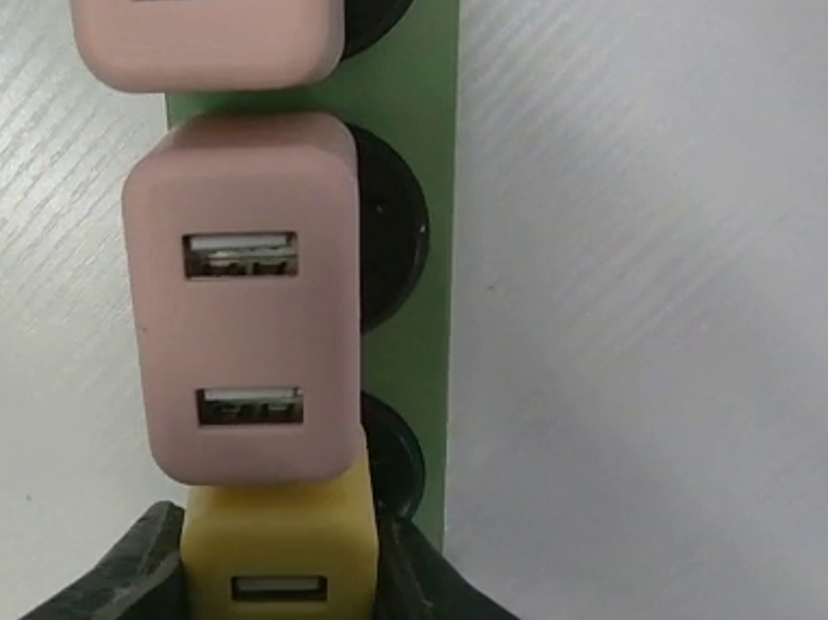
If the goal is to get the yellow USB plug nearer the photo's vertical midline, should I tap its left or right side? Left
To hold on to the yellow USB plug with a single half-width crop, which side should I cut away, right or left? Right
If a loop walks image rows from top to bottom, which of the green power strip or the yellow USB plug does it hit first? The green power strip
